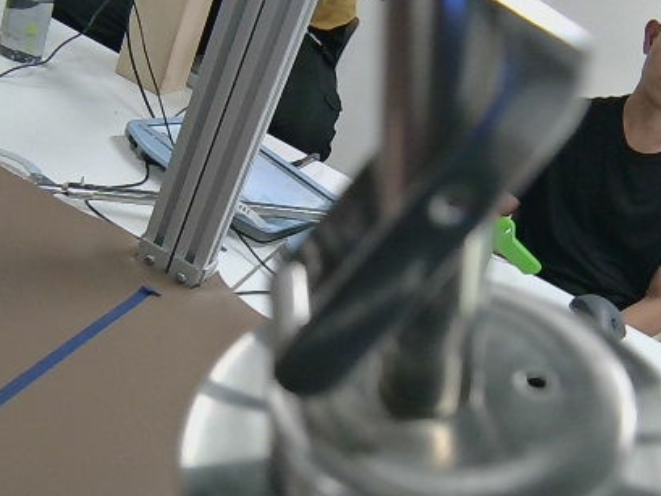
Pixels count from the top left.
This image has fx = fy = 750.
Along the camera's viewing axis, the spot at (x=650, y=159) is 1540 millimetres out.
From where the picture was taken, the spot at (x=506, y=333) is about 155 millimetres away.
The spot at (x=328, y=451) appears at a camera distance of 134 millimetres.
Measured from the camera, the spot at (x=453, y=470) is 128 millimetres away.
Along the camera's viewing axis, the spot at (x=574, y=243) is 1618 millimetres out.
Relative to the camera, the spot at (x=605, y=390) sits at a depth of 143 millimetres.
Measured point to point, the spot at (x=453, y=470) and the spot at (x=605, y=390) are 36 millimetres apart.
